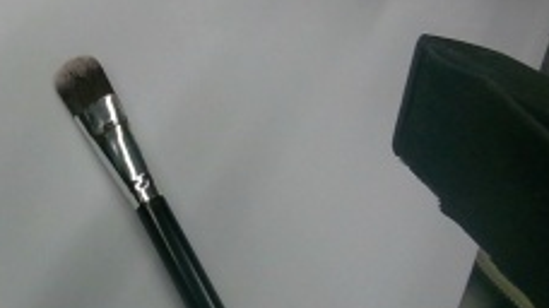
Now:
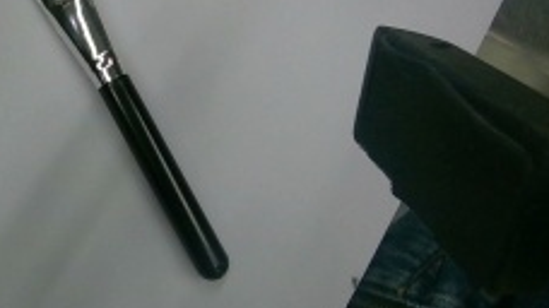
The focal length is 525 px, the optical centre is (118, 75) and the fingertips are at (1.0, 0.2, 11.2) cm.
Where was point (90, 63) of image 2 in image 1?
[128, 184]
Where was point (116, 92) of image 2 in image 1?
[153, 212]
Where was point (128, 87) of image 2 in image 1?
[164, 208]
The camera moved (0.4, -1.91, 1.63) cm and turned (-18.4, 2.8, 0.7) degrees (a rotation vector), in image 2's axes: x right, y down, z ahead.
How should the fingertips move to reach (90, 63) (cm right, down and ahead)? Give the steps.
In image 1: (128, 184)
Lens distortion: small
Corrected for the turn = (128, 184) rotated by (18.4, -2.8, -0.7) degrees = (102, 14)
Parallax in y = 14 - 63 = -49 px
Pixels from centre = 14 - 75 = -61 px
Depth = (focal length * move down - pixels from centre * move ahead) / parallax = (525 * (-1.91) - (-61) * 1.63) / (-49) = (-1002.75 - (-99.43)) / (-49) = -903.32 / (-49) = 18.4 cm
Right of the camera = (x - centre x) * depth / focal length = (90 - 118) * 18.4 / 525 = -1.0 cm
Down from the camera = (y - centre y) * depth / focal length = (63 - 75) * 18.4 / 525 = -0.4 cm
Offset = (right, down, depth) - fingertips = (-1.0, -0.4, 18.4) - (1.0, 0.2, 11.2) = (-2.0, -0.6, 7.2) cm
Is that point where the fingertips would close? no
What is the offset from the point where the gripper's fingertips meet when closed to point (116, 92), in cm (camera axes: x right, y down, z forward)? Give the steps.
In image 1: (153, 212)
Lens distortion: small
Corrected for the turn = (153, 212) rotated by (18.4, -2.8, -0.7) degrees = (127, 40)
Parallax in y = 40 - 92 = -52 px
Pixels from centre = 40 - 75 = -35 px
Depth = (focal length * move down - pixels from centre * move ahead) / parallax = (525 * (-1.91) - (-35) * 1.63) / (-52) = (-1002.75 - (-57.05)) / (-52) = -945.7 / (-52) = 18.2 cm
Right of the camera = (x - centre x) * depth / focal length = (116 - 118) * 18.2 / 525 = -0.1 cm
Down from the camera = (y - centre y) * depth / focal length = (92 - 75) * 18.2 / 525 = 0.6 cm
Offset = (right, down, depth) - fingertips = (-0.1, 0.6, 18.2) - (1.0, 0.2, 11.2) = (-1.1, 0.4, 7.0) cm
Is that point where the fingertips would close? no
